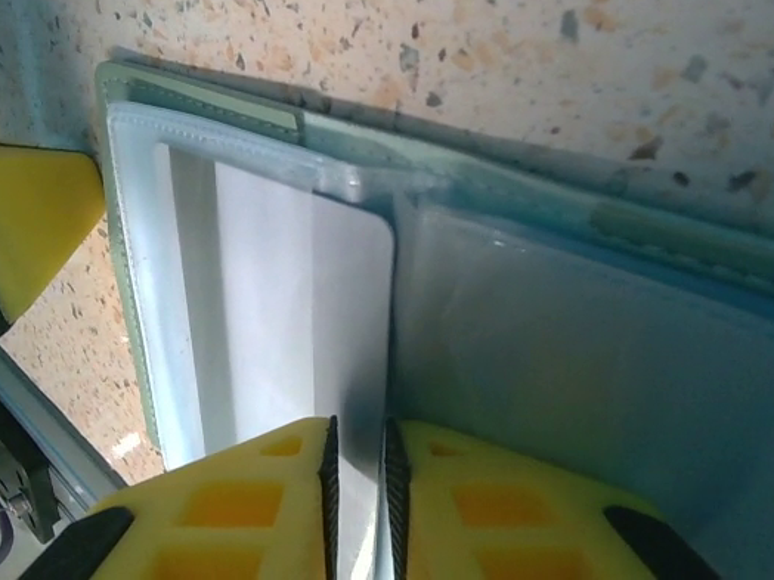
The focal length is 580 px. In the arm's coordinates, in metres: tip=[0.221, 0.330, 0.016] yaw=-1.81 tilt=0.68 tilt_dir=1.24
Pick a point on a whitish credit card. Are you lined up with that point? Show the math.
Whitish credit card: pixel (302, 315)
Going straight down, the gripper lands at: (376, 434)
Offset right in the picture ≈ -0.017 m
Offset up in the picture ≈ 0.015 m
Picture right, in the arm's axes = (cos(yaw), sin(yaw)) = (cos(-1.81), sin(-1.81)) = (-0.237, -0.972)
Picture up, in the arm's axes = (-sin(yaw), cos(yaw)) = (0.972, -0.237)
Move = offset right · picture right + offset up · picture up = -0.017 · (-0.237, -0.972) + 0.015 · (0.972, -0.237) = (0.019, 0.013) m
Goal = tip + move = (0.221, 0.330) + (0.019, 0.013) = (0.240, 0.343) m
Length of the move = √(0.019² + 0.013²) = 0.023 m
Lined up (within 0.02 m)? 0.023 ≥ 0.02, so no
